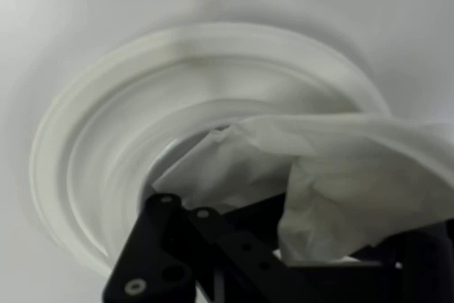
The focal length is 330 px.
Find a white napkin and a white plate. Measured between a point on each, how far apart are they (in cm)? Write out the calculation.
White napkin: pixel (373, 176), depth ≈ 12.5 cm
White plate: pixel (201, 75), depth ≈ 12.7 cm
Offset in the image plane ≈ 7.6 cm
Depth offset = 12.7 − 12.5 = 0.2 cm
Distance = √(offset in the image plane² + depth offset²) = √(7.6² + 0.2²) = 7.6 cm
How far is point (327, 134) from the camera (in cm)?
13.3
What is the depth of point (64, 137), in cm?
13.2
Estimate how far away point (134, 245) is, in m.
0.098
